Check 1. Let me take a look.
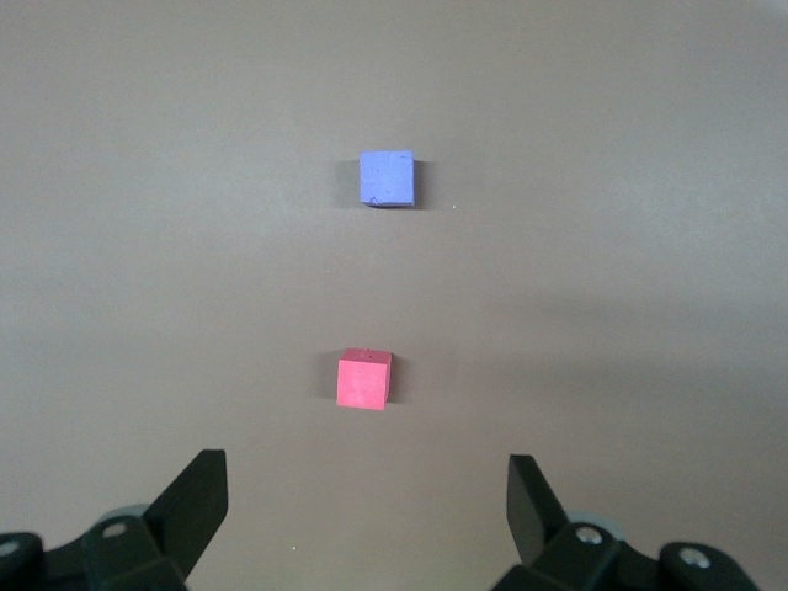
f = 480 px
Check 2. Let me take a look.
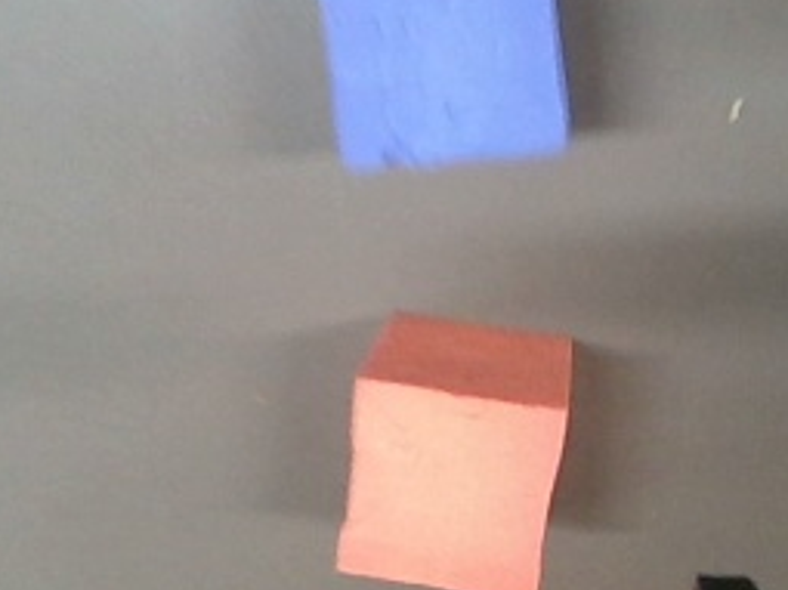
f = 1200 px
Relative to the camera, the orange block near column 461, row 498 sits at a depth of 34.3 cm.
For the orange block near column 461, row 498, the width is 6.0 cm.
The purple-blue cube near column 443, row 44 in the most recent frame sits 31.6 cm from the camera.
